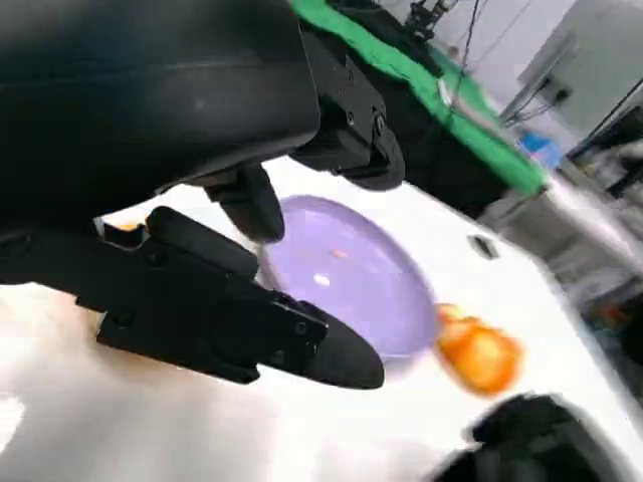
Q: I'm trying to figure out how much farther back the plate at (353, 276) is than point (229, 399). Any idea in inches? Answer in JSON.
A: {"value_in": 6.4}
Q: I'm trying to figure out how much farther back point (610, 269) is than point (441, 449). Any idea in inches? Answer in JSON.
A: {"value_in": 74.9}
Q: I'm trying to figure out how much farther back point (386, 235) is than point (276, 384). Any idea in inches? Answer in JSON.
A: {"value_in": 7.4}
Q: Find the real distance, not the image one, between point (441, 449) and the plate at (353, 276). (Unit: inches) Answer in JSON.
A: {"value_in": 6.9}
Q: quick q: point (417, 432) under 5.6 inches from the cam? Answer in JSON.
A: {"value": false}
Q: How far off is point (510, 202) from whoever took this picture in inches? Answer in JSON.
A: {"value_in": 40.3}
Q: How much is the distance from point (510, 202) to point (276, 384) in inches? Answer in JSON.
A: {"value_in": 36.6}
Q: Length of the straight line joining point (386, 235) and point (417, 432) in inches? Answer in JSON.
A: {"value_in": 8.6}
